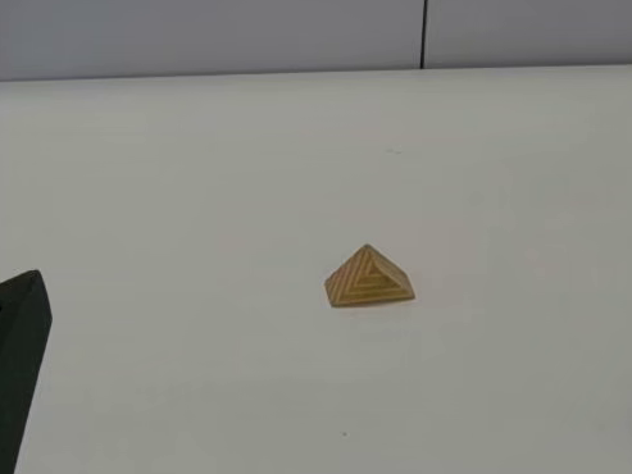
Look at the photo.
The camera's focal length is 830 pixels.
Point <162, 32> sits 72 cm from the camera.
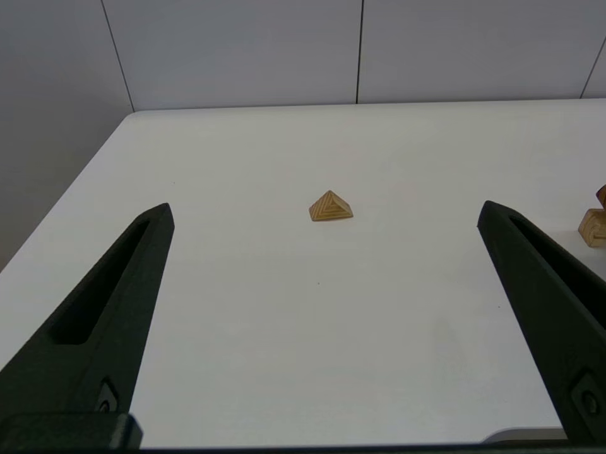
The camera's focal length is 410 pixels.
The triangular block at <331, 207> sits 46 cm from the camera.
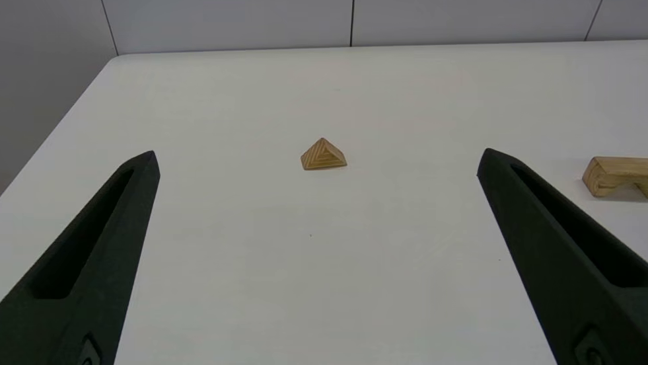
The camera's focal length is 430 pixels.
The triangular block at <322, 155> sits 46 cm from the camera.
